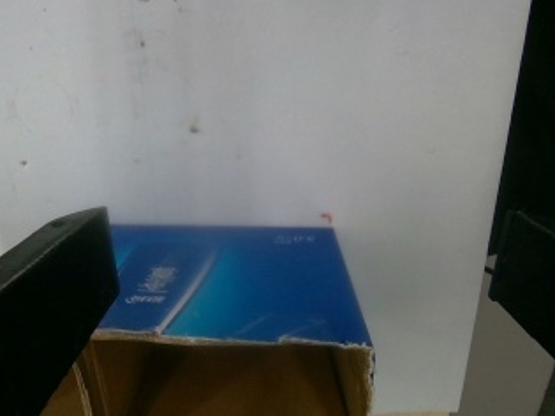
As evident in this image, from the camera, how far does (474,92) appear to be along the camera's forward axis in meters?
0.30

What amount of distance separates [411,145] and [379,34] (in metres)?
0.09

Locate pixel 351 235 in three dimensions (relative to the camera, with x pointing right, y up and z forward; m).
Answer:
(0.065, -0.024, 0.342)

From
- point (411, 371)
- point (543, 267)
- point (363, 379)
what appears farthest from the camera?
point (411, 371)

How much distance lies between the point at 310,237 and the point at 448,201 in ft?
0.41

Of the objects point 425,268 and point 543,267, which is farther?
point 425,268

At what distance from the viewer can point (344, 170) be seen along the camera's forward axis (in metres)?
0.32

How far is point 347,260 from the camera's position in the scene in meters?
0.35

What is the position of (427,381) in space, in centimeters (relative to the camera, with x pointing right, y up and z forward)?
(15.2, -17.6, 39.2)

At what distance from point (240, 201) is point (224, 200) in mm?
14

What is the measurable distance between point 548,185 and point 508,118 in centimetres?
17.4

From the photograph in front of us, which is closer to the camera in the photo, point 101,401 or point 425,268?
point 101,401

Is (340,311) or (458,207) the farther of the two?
(458,207)

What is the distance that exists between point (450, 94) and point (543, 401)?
1387 mm

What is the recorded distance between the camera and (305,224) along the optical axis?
339mm

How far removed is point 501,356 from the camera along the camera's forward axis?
3.878ft

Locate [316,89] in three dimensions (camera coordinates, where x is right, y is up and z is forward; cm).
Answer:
(3.0, 9.4, 30.4)

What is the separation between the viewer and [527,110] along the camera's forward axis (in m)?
0.42

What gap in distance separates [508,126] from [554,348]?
28.3 centimetres

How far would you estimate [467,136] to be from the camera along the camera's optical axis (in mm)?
316

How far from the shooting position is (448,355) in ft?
1.25

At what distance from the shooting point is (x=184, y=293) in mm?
226

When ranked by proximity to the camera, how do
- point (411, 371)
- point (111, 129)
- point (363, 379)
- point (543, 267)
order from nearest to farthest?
point (543, 267) → point (363, 379) → point (111, 129) → point (411, 371)
